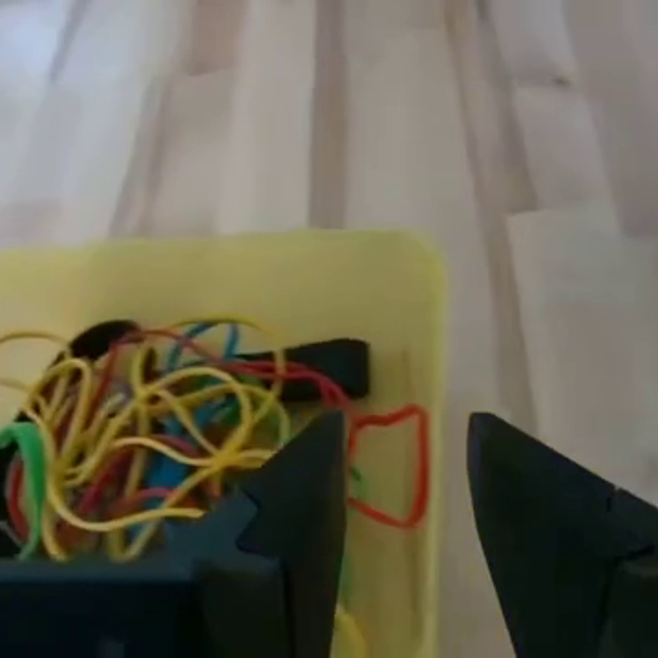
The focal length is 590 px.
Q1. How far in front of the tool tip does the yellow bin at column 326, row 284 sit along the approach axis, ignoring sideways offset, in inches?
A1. 5.6 in

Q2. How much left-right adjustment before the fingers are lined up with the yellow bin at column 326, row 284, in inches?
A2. 0.9 in left

